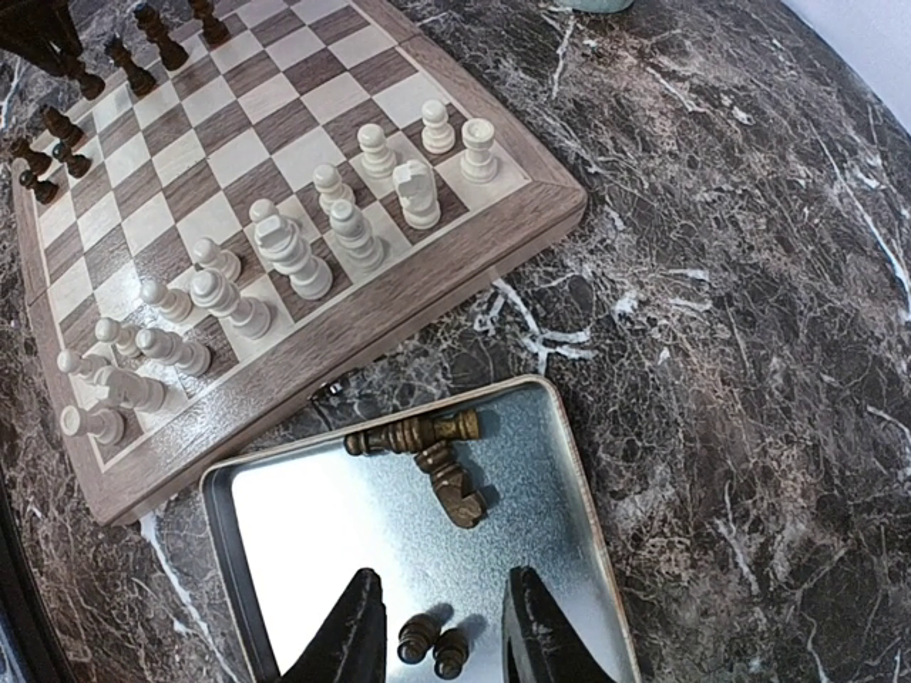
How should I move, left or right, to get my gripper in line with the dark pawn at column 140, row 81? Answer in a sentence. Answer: In this image, the dark pawn at column 140, row 81 sits on the gripper's left.
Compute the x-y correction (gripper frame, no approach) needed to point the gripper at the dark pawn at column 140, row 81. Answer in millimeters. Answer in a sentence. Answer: The alignment correction needed for the dark pawn at column 140, row 81 in the end effector's frame is 197 mm left and 135 mm up.
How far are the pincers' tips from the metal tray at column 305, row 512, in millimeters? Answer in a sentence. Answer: The gap between the jaw tips and the metal tray at column 305, row 512 is about 133 mm.
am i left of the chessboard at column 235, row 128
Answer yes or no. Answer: No.
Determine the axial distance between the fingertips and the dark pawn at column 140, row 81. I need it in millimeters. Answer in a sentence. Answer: Along the gripper's pointing direction, the dark pawn at column 140, row 81 lies ahead of the fingertips by 229 mm.
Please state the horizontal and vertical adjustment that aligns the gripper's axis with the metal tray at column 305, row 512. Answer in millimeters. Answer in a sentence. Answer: The in-plane displacement from the gripper axis to the metal tray at column 305, row 512 amounts to 63 mm left and 72 mm down.
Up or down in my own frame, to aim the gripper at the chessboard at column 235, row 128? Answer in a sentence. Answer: To aim directly at the chessboard at column 235, row 128, the end effector must shift, in its own frame, up.
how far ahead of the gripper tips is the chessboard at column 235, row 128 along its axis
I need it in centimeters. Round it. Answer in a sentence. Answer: Along where the gripper points, the separation between its tips and the chessboard at column 235, row 128 is 20 cm.
